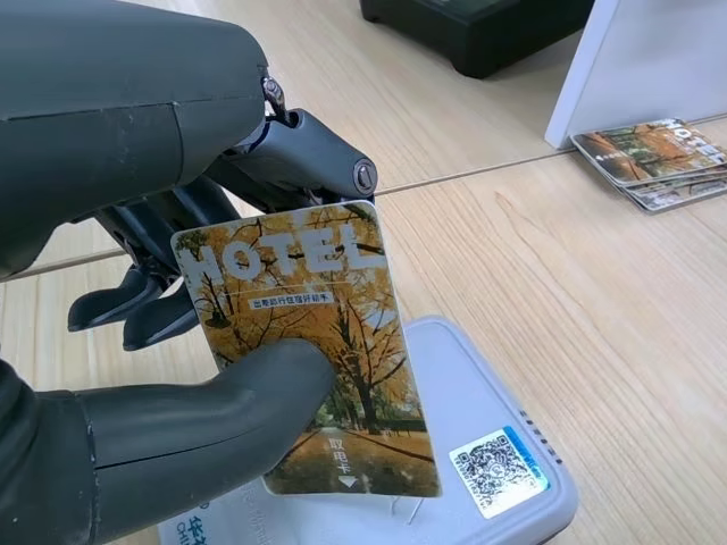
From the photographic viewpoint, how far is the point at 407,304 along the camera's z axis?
23.5 cm

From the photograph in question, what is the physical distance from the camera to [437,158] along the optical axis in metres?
0.322

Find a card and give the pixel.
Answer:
[319, 342]

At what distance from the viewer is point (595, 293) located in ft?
0.830

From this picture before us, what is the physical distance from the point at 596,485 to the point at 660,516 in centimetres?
2.2

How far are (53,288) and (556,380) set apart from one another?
232mm

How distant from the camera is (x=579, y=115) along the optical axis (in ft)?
1.055

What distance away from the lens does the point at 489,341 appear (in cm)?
22.6

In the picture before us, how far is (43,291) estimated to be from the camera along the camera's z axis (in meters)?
0.220

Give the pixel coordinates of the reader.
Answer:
(490, 421)

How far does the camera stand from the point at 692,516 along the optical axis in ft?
0.598

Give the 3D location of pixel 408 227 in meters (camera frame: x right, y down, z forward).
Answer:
(0.024, -0.025, 0.273)

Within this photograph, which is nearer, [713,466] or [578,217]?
[713,466]

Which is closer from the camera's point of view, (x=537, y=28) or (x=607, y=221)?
(x=607, y=221)

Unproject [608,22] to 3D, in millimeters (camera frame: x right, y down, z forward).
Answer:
(135, -138, 277)

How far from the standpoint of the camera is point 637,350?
23.1cm

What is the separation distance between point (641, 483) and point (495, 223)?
0.475ft

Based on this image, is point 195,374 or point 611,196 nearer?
point 195,374

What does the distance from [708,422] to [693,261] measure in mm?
102
